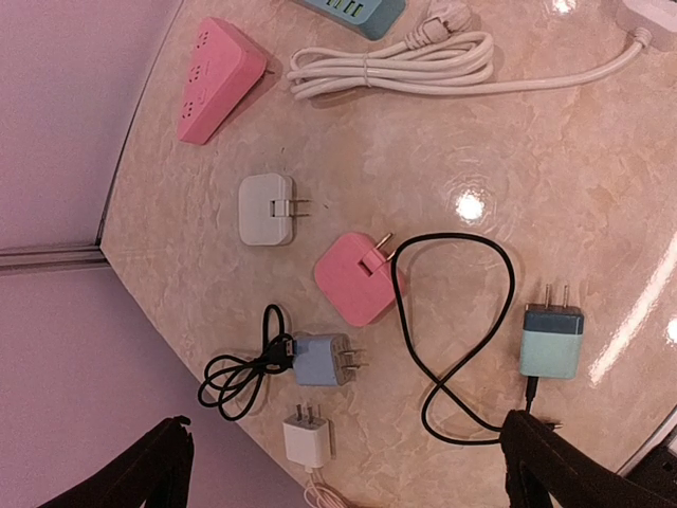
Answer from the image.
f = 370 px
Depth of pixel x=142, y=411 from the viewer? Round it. Its depth is about 0.38 m.
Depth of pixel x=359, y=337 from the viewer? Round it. Its depth is about 0.31 m.
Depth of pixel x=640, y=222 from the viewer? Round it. Its depth is about 0.19 m.
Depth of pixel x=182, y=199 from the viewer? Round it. Its depth is about 0.42 m.
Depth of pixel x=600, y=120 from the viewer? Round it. Its depth is about 0.20 m.
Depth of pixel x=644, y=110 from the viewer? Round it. Its depth is about 0.18 m.
